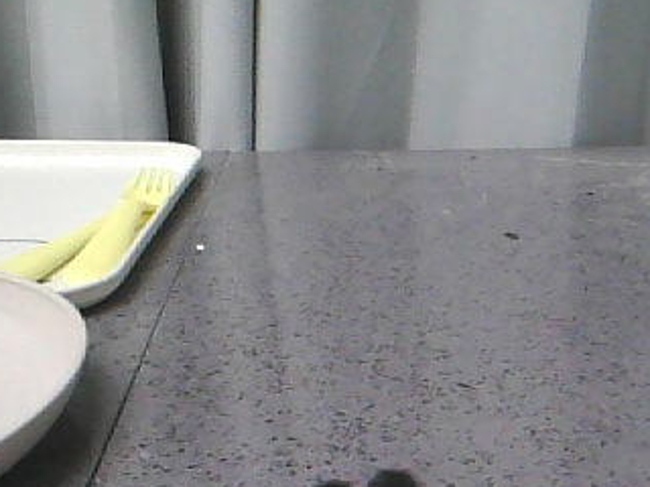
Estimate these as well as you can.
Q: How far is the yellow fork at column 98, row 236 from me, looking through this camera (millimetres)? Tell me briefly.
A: The yellow fork at column 98, row 236 sits about 491 mm away.
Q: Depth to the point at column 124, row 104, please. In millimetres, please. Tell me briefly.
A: 701 mm or so.
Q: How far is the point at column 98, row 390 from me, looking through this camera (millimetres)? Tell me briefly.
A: It's 368 mm away.
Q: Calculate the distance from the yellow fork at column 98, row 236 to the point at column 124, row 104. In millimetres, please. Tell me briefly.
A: About 231 mm.
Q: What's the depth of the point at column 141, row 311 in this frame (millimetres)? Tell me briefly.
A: Somewhere near 437 mm.
